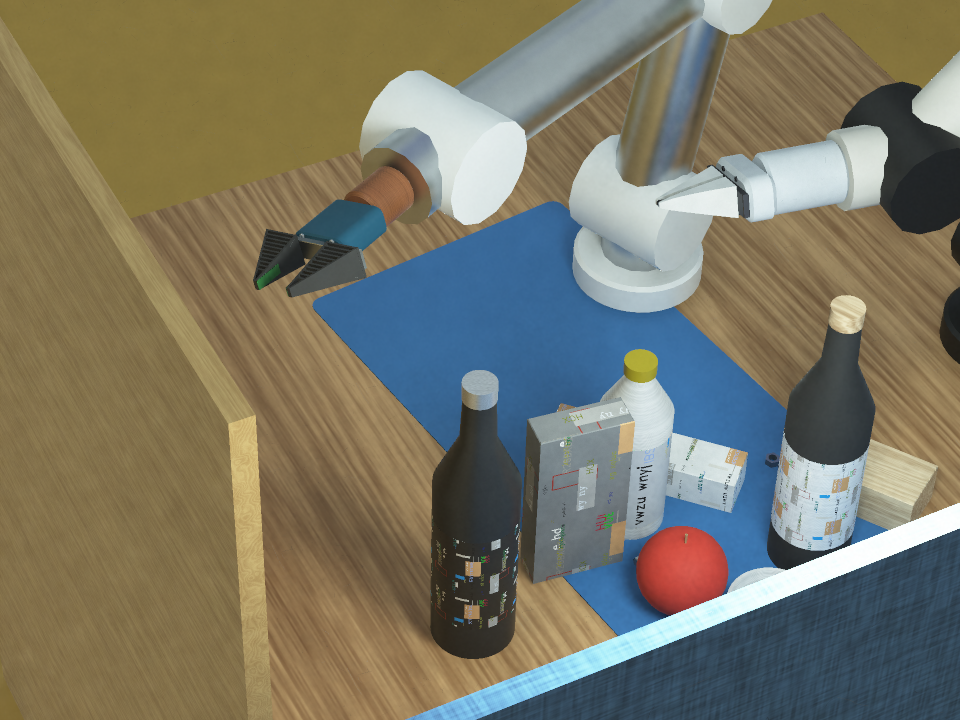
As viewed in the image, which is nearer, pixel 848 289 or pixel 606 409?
pixel 606 409

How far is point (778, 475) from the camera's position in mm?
2190

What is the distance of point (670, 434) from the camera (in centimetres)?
219.9

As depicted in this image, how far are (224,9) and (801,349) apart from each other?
5.940 feet

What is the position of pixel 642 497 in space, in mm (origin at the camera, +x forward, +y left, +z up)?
(2227, -148, -126)

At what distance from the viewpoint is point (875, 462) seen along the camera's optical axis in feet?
7.49

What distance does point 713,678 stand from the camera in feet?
5.45

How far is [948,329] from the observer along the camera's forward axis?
244.5 centimetres

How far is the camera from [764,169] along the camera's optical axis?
7.122 feet

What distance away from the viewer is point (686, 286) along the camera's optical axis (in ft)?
8.18

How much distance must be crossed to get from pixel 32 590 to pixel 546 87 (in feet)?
2.68

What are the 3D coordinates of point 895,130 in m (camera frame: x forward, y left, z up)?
(2.180, -0.371, 0.205)

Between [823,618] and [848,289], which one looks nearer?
[823,618]

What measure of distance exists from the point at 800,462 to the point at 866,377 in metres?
0.32

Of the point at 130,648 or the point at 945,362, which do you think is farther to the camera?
the point at 945,362

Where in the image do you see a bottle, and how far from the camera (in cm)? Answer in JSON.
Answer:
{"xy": [475, 531], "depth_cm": 204.4}

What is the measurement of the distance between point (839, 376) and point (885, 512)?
0.23m

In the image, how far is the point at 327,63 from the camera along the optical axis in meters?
3.91
